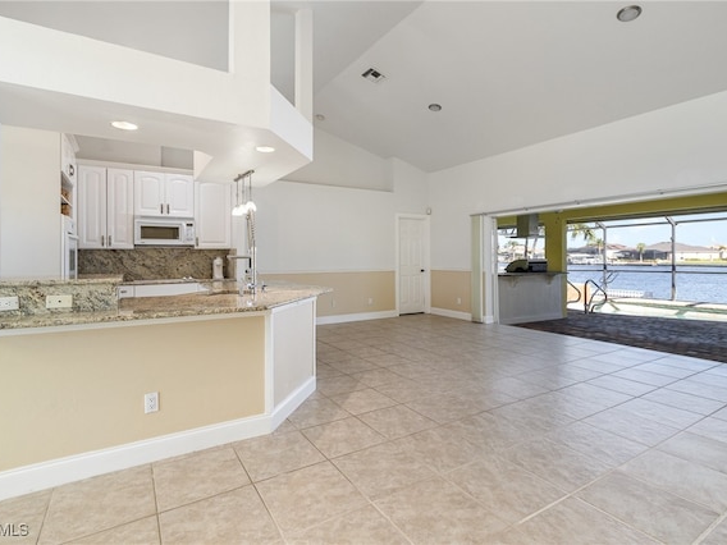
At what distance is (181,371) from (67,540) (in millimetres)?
911

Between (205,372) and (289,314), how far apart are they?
2.52ft

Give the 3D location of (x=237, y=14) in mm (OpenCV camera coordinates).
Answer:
(-830, -1694, 2374)

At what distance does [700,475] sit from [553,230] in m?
6.66

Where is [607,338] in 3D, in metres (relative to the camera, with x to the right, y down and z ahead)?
(3.71, 1.01, 5.73)

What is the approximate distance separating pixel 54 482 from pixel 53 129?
2.10 m

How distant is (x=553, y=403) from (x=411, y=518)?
1959mm

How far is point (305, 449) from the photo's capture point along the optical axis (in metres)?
2.33

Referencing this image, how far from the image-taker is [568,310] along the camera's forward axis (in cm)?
889

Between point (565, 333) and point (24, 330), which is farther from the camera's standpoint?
point (565, 333)

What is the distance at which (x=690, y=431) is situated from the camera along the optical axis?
266 cm

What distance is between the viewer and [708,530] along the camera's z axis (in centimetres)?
171

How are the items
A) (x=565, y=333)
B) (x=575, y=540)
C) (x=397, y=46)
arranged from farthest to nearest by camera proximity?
1. (x=565, y=333)
2. (x=397, y=46)
3. (x=575, y=540)

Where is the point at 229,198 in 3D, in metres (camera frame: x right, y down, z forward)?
(-1.96, -1.08, 5.28)

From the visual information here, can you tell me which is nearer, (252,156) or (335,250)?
(252,156)

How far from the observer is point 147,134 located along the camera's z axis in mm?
2394

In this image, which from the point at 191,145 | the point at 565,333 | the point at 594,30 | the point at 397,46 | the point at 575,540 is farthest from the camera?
the point at 565,333

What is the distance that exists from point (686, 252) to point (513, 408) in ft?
34.3

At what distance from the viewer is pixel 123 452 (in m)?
2.07

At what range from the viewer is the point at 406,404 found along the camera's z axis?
3.07 meters

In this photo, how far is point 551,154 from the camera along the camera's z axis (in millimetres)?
5600

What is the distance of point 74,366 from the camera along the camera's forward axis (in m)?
1.95

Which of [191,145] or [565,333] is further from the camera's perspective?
[565,333]
